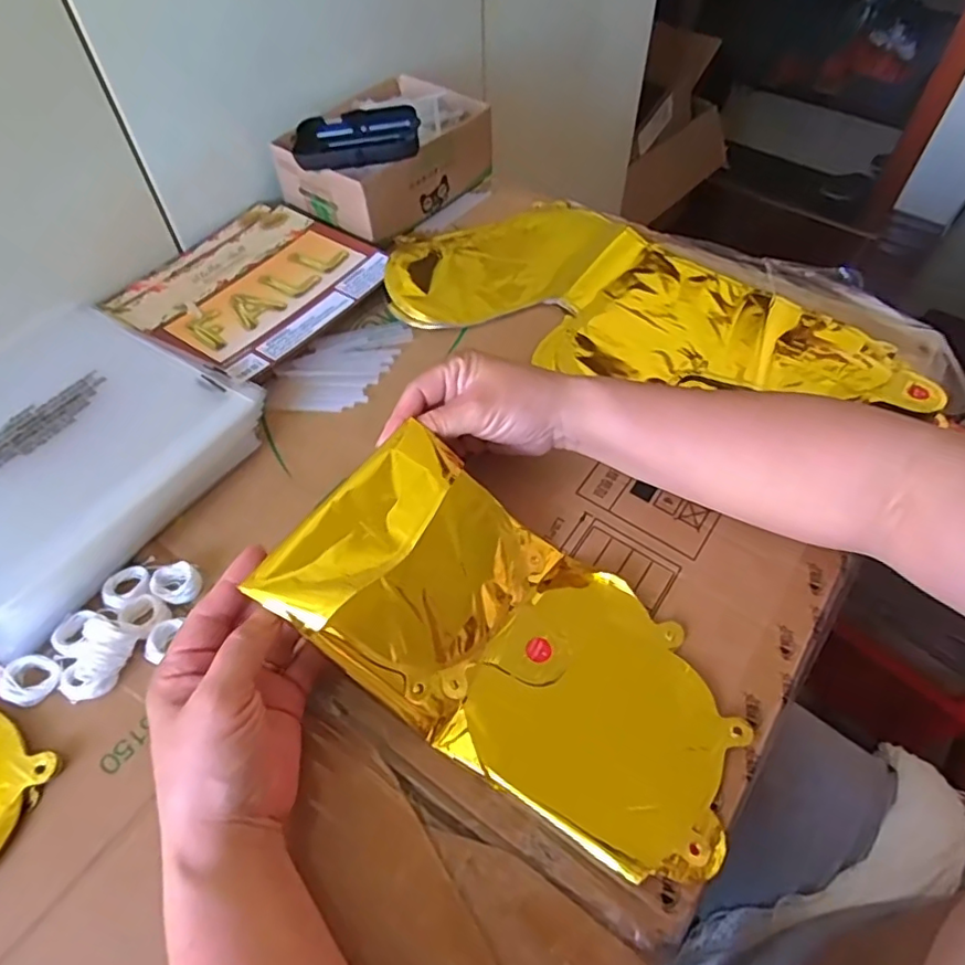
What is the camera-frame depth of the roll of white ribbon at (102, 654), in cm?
36.4
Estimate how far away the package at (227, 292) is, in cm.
55.8
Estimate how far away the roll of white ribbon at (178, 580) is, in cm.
40.0
